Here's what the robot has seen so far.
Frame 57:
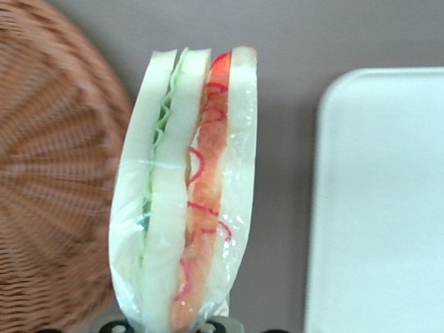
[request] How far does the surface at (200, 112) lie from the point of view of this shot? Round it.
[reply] 14 cm.
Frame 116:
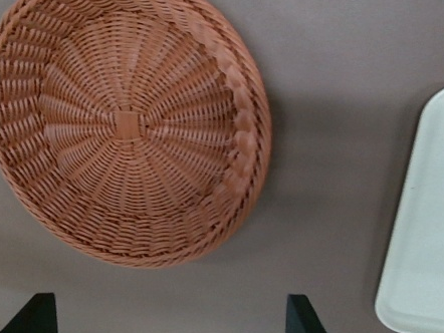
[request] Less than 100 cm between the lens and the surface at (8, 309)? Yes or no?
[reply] Yes
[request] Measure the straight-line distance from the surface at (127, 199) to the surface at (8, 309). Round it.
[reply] Around 29 cm.
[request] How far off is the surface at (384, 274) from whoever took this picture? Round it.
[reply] 41 cm.
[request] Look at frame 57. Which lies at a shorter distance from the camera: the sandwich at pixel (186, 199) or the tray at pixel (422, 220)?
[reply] The sandwich is closer.
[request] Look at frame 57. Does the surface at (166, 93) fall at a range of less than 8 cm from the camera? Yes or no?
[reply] No
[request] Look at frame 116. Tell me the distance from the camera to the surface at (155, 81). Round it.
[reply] Depth: 38 cm.
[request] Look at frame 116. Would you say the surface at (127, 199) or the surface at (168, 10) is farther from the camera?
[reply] The surface at (127, 199) is the farther one.
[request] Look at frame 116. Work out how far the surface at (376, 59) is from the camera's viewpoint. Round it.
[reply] About 35 cm.
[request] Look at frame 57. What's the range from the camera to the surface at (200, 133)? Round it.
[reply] I'd say 14 cm.
